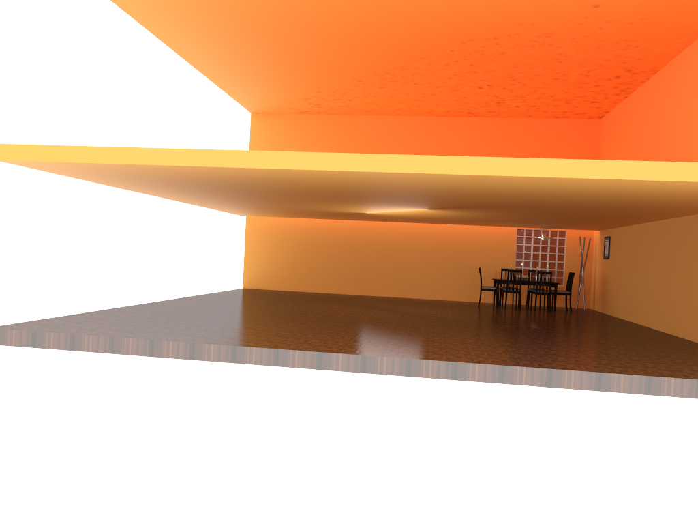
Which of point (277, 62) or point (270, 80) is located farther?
point (270, 80)

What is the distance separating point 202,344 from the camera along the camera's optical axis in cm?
587

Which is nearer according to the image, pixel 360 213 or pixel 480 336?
pixel 480 336

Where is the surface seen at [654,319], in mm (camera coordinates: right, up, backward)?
(4829, -912, -9570)

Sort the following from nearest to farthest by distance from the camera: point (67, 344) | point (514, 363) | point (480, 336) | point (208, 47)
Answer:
point (514, 363), point (67, 344), point (480, 336), point (208, 47)

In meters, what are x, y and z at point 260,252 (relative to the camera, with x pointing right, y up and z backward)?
(-2.13, 0.22, -14.44)

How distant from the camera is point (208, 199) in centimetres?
984

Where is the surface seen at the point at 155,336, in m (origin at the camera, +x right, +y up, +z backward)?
(-1.97, -0.76, -6.16)

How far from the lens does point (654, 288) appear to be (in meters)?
9.64

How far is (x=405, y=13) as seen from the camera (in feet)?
26.5

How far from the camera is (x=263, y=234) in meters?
14.4

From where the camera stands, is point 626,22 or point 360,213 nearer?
point 626,22

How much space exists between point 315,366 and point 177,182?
10.4 ft

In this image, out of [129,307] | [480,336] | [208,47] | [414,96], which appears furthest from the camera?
[414,96]

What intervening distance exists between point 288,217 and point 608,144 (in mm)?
7204

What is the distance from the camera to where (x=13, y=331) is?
6.14m

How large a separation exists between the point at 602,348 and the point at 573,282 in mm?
6828

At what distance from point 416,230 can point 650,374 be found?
8775 millimetres

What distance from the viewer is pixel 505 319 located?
32.5 feet

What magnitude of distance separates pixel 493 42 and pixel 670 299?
4.62m

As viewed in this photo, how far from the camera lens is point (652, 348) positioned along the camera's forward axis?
7.20m

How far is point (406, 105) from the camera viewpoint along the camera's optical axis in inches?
511

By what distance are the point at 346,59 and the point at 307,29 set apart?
136 cm
